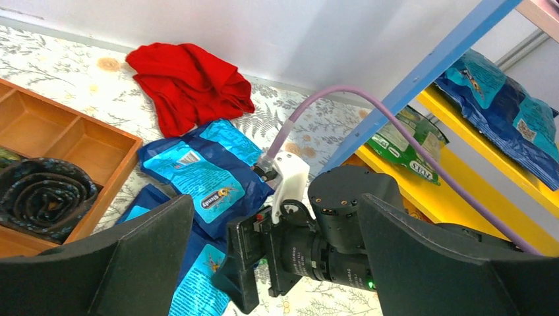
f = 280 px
Q1. Can you tell me whether moving the gripper 60 centimetres forward would leave its fingertips short of the green candy bag near <389, 143>? (yes/no)
A1. no

Q2. Judging by the image, which way, down or up, should the green candy bag near <389, 143> go to reach the red cloth near <194, 85>?
A2. up

Q3. which direction does the red cloth near <194, 85> need to be dragged to reach the green candy bag near <389, 143>, right or left?
A3. right

Q4. Will the fingertips stop short of the red cloth near <194, 85> if the gripper is pushed forward 27 centimetres? (yes/no)
A4. yes

